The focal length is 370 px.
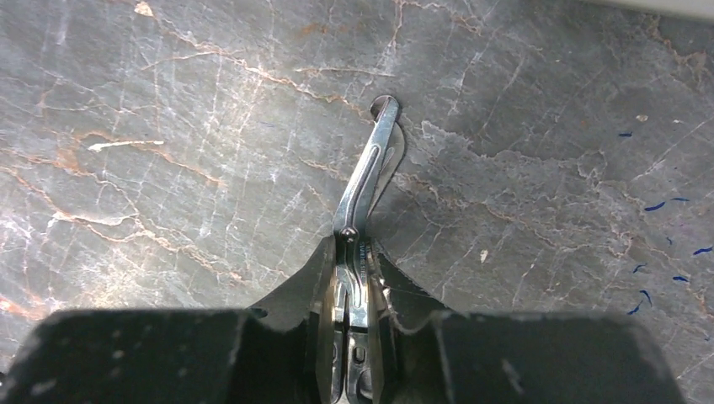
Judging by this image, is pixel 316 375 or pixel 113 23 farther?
pixel 113 23

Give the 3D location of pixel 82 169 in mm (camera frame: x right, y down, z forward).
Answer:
(-118, -15, 156)

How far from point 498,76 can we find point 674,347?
140mm

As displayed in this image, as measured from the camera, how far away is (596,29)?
0.400ft

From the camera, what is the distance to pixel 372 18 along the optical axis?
0.418ft

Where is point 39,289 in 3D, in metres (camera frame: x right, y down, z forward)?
(-0.156, 0.043, 0.178)

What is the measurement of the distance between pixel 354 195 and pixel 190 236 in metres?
0.076

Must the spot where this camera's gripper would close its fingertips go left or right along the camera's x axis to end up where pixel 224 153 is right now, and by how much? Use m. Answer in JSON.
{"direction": "left", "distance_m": 0.052}

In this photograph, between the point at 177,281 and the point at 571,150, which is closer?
the point at 571,150

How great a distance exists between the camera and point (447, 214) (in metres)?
0.147

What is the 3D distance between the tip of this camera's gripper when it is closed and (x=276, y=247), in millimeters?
34

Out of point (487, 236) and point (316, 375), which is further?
point (487, 236)

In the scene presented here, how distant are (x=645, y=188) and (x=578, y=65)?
0.054 metres

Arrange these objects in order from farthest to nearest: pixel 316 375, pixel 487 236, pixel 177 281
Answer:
pixel 177 281 → pixel 487 236 → pixel 316 375

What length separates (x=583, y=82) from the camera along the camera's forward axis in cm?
12.7

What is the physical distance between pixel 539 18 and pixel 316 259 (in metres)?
0.110

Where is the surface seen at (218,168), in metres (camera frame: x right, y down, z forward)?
(-0.056, -0.014, 0.150)

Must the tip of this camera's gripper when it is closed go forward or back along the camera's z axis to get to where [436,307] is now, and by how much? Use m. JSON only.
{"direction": "back", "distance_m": 0.070}

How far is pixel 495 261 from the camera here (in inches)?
5.94

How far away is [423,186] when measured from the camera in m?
0.144

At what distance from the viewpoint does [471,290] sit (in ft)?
0.512

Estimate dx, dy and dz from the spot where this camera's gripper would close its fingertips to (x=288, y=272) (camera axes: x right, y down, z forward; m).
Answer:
(-0.028, 0.014, 0.012)

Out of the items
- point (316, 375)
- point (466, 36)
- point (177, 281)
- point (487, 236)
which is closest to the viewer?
point (316, 375)

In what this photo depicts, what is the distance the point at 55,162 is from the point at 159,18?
0.080 m

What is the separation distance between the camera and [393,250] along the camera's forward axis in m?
0.154

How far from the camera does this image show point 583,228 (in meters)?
0.143

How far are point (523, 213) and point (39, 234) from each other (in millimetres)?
215
